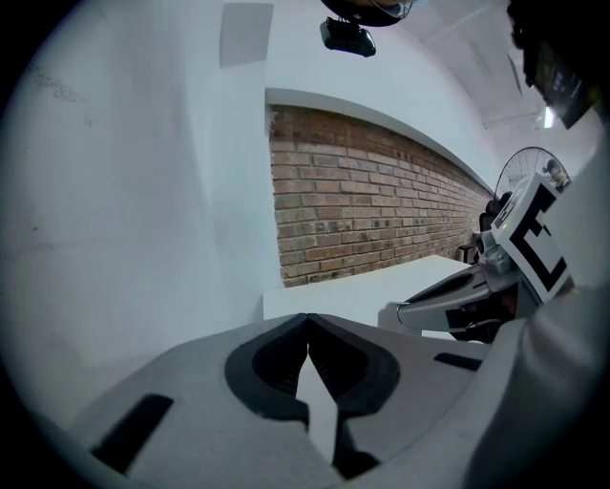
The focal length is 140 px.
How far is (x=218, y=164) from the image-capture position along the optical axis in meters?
0.297

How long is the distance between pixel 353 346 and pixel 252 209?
35.1 cm

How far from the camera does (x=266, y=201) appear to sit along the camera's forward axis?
35.0 centimetres

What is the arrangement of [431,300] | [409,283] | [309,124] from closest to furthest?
[431,300] → [409,283] → [309,124]

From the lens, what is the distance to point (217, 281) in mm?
318

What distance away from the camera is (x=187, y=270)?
20.0cm

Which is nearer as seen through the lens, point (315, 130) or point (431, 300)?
point (431, 300)

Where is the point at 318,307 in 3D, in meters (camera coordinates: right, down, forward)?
(0.031, 0.147, 0.322)

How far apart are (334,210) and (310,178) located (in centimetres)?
17.6

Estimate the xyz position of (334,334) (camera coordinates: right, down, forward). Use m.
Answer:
(0.017, 0.052, 0.074)

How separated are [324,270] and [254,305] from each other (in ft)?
1.217

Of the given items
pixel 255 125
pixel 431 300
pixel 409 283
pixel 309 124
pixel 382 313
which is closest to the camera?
pixel 431 300

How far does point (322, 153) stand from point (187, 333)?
71.8cm

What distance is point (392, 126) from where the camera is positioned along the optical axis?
0.556m

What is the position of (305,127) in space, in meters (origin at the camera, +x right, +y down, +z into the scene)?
(-0.001, -0.510, 0.526)

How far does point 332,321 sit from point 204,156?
418 millimetres

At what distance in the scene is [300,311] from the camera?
0.307 meters

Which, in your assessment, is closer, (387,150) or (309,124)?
(309,124)

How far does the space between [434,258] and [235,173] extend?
2.815 ft

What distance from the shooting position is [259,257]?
368 millimetres

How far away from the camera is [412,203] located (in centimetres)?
77.4

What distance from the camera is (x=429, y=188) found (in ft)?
2.664

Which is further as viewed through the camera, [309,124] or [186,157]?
[309,124]
